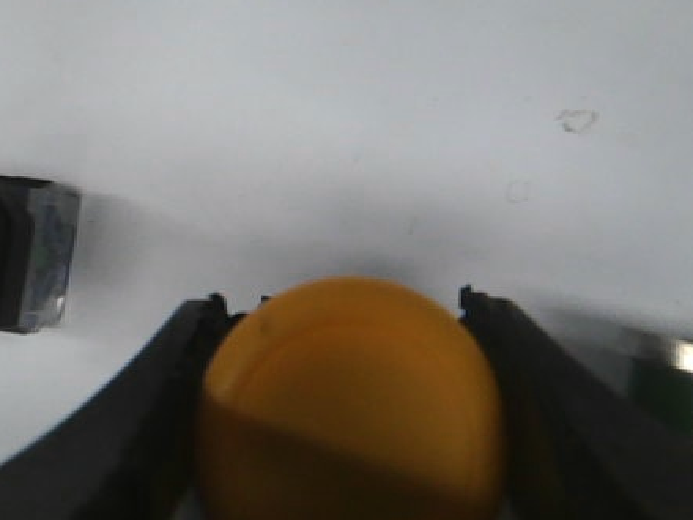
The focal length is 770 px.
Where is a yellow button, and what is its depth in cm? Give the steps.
Pixel: (350, 460)
Endpoints: (197, 432), (501, 432)
Size in the image = 501 - 197 = 304 px
Actual size ≈ 3.9 cm
Distance = focal length × actual size / size in the image = 770 × 3.9 / 304 = 9.9 cm
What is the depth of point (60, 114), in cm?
20.7
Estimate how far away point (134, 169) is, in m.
0.20
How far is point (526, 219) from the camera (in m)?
0.19
